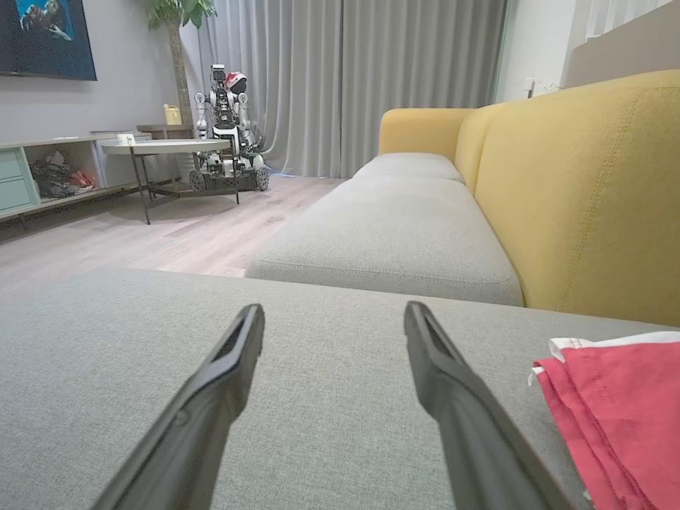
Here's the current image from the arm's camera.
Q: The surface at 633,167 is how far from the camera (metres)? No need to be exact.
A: 0.49 metres
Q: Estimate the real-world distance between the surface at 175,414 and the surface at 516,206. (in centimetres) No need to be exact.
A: 90 centimetres
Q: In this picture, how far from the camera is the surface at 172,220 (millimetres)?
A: 2270 millimetres
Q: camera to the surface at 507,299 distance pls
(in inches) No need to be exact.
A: 25 inches
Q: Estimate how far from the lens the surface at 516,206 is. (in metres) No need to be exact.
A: 0.84 metres
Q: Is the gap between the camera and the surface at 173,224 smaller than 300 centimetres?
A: yes
